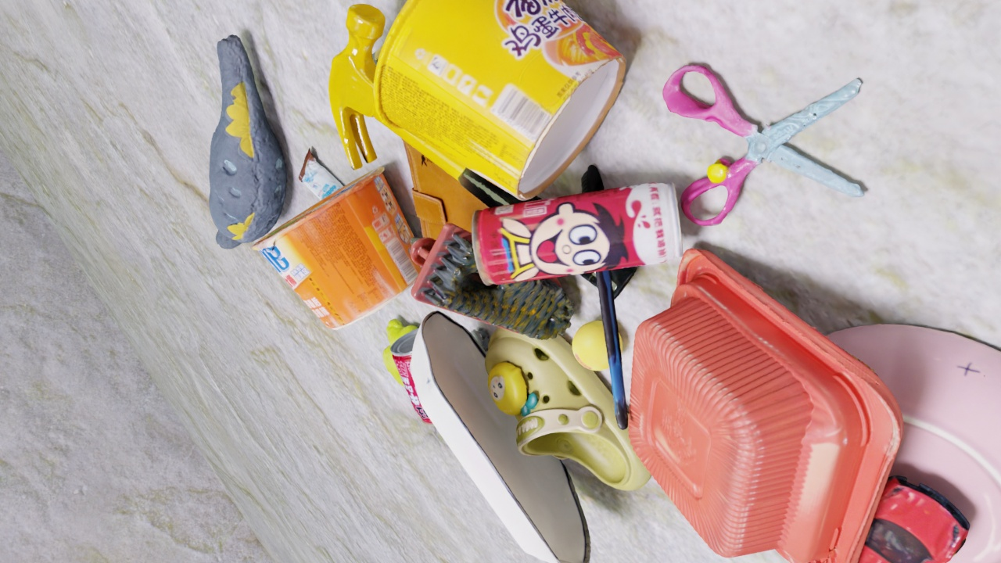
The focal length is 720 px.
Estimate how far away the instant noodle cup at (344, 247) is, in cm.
71.9
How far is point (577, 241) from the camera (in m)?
0.45
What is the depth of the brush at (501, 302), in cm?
57.7
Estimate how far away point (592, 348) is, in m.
0.56
